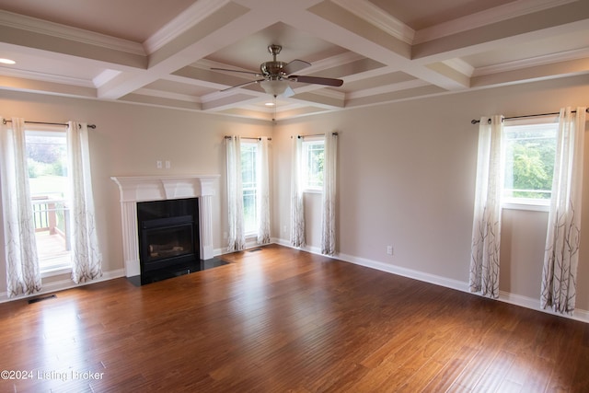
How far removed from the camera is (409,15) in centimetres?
248

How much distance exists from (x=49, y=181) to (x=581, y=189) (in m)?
6.18

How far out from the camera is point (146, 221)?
5.05 meters

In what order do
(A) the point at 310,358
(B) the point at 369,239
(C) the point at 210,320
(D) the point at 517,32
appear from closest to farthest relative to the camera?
(D) the point at 517,32 < (A) the point at 310,358 < (C) the point at 210,320 < (B) the point at 369,239

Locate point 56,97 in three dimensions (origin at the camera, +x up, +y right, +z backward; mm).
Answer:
(1262, -3021, -4164)

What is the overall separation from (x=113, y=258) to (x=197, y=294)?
5.13 feet

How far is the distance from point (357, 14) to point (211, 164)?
4.04m

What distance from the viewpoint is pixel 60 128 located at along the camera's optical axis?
419 cm

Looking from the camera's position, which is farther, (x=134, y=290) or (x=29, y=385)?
(x=134, y=290)

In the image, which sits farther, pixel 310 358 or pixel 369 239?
pixel 369 239

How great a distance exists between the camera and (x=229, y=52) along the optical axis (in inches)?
126

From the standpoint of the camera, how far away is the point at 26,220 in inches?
156

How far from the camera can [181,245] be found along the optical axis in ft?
18.2

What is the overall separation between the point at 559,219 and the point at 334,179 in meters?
3.05

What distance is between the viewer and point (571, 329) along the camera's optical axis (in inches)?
129

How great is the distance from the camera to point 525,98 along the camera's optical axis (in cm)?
367

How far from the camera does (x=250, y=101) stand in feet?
15.4

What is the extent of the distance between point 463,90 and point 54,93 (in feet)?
16.6

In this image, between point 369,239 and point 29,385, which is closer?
point 29,385

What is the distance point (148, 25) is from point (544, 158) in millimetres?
4188

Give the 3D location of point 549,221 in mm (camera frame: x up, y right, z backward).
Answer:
(-264, 2718, -3490)

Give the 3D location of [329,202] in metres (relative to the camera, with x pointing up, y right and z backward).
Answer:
(-0.09, 0.61, -5.62)

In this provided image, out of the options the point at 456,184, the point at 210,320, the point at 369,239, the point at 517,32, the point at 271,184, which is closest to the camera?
the point at 517,32
